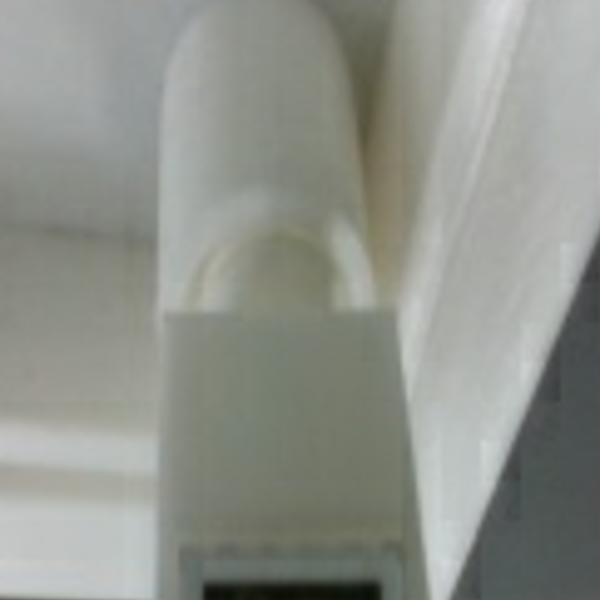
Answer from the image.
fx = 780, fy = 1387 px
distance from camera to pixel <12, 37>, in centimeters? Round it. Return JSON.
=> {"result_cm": 13}
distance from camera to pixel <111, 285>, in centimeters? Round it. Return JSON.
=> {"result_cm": 14}
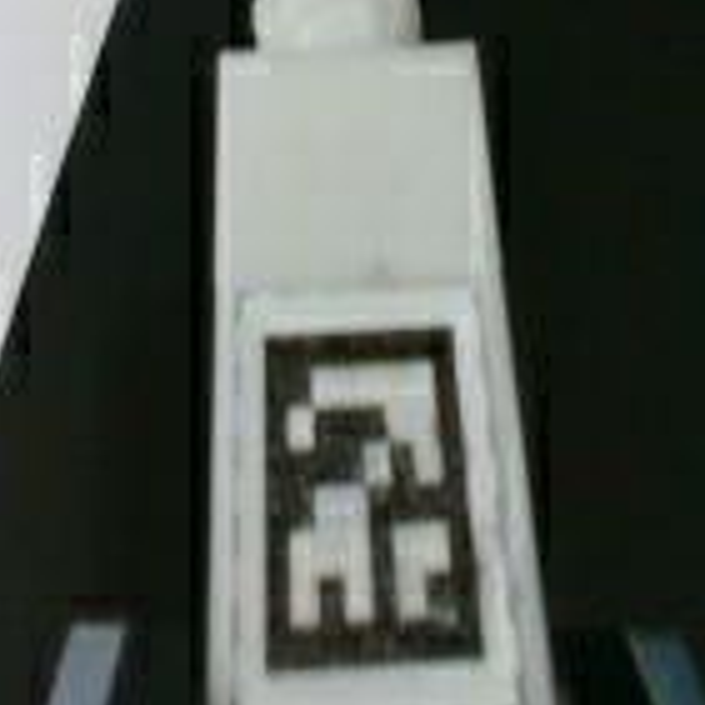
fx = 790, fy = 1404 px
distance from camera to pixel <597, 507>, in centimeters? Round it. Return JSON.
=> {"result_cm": 11}
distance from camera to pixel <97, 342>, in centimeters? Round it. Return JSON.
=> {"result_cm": 11}
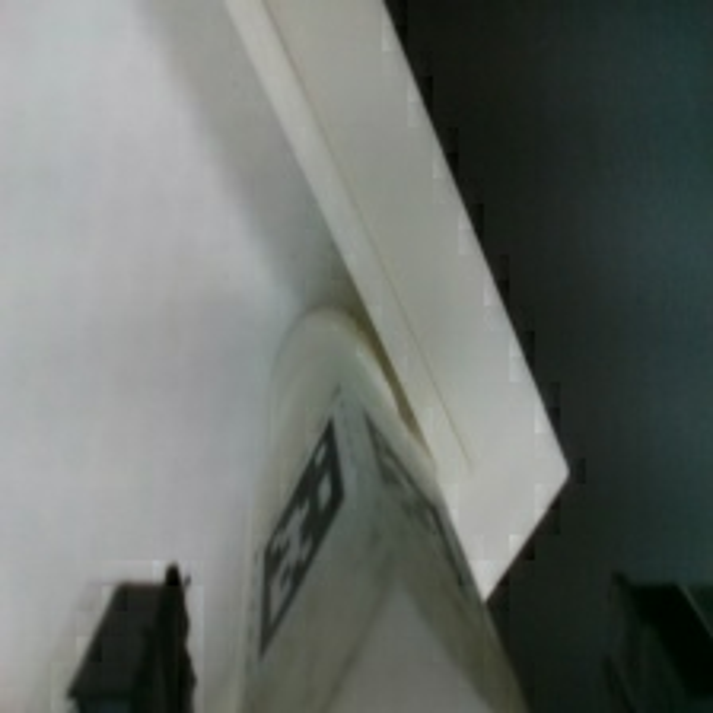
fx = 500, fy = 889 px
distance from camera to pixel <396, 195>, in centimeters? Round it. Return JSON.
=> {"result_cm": 12}
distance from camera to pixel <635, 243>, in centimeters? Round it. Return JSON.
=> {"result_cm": 16}
